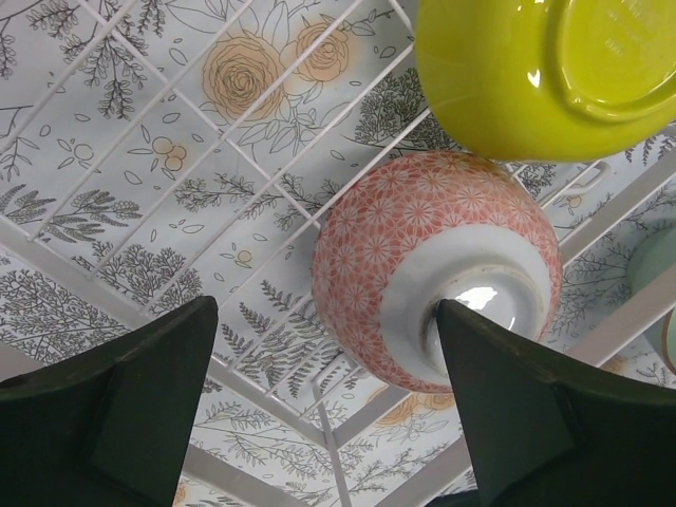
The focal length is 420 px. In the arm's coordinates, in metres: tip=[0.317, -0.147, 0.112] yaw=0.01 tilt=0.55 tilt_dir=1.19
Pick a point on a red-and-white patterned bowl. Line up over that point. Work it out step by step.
Red-and-white patterned bowl: at (437, 226)
Going straight down, the gripper lands at: (290, 231)
Offset right in the picture ~ 0.042 m
Offset up in the picture ~ 0.027 m
Picture right, in the arm's axes = (cos(yaw), sin(yaw)) = (cos(0.01), sin(0.01)) = (1.000, 0.010)
Picture up, in the arm's axes = (-sin(yaw), cos(yaw)) = (-0.010, 1.000)
Move = offset right * picture right + offset up * picture up = 0.042 * (1.000, 0.010) + 0.027 * (-0.010, 1.000) = (0.042, 0.027) m
New position = tip + move = (0.317, -0.147) + (0.042, 0.027) = (0.359, -0.120) m
Distance to move = sqrt(0.042**2 + 0.027**2) = 0.050 m
Lined up before moving (within 0.02 m)? 0.050 >= 0.02, so no
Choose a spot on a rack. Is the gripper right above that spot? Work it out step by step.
Rack: at (635, 316)
Going straight down, the gripper lands at: (290, 231)
Offset right in the picture ~ 0.128 m
Offset up in the picture ~ -0.013 m
Picture right, in the arm's axes = (cos(yaw), sin(yaw)) = (cos(0.01), sin(0.01)) = (1.000, 0.010)
Picture up, in the arm's axes = (-sin(yaw), cos(yaw)) = (-0.010, 1.000)
Move = offset right * picture right + offset up * picture up = 0.128 * (1.000, 0.010) + (-0.013) * (-0.010, 1.000) = (0.128, -0.012) m
New position = tip + move = (0.317, -0.147) + (0.128, -0.012) = (0.445, -0.159) m
Distance to move = sqrt(0.128**2 + (-0.012)**2) = 0.129 m
Lined up (within 0.02 m)? 0.129 >= 0.02, so no
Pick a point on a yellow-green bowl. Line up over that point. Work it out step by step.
Yellow-green bowl: at (529, 79)
Going straight down, the gripper lands at: (290, 231)
Offset right in the picture ~ 0.065 m
Offset up in the picture ~ 0.076 m
Picture right, in the arm's axes = (cos(yaw), sin(yaw)) = (cos(0.01), sin(0.01)) = (1.000, 0.010)
Picture up, in the arm's axes = (-sin(yaw), cos(yaw)) = (-0.010, 1.000)
Move = offset right * picture right + offset up * picture up = 0.065 * (1.000, 0.010) + 0.076 * (-0.010, 1.000) = (0.064, 0.077) m
New position = tip + move = (0.317, -0.147) + (0.064, 0.077) = (0.381, -0.070) m
Distance to move = sqrt(0.064**2 + 0.077**2) = 0.100 m
Lined up before moving (within 0.02 m)? 0.100 >= 0.02, so no
